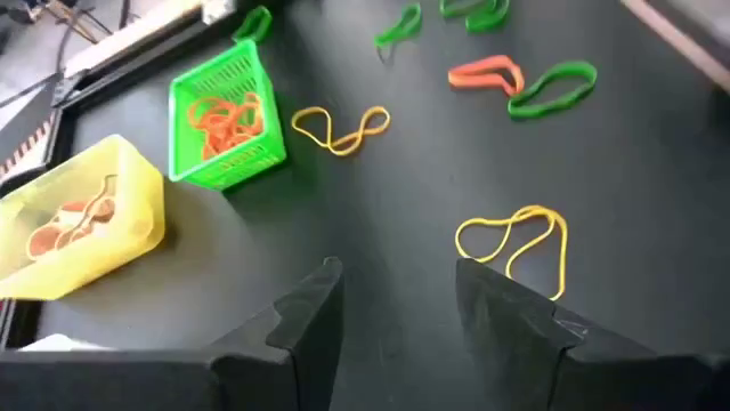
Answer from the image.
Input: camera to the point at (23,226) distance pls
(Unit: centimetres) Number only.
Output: 44.0
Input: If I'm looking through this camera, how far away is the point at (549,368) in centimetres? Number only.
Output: 6.1
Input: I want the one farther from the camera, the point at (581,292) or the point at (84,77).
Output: point at (84,77)
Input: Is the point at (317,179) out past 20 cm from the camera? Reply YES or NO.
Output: YES
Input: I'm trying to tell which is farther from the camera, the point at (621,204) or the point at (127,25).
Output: point at (127,25)
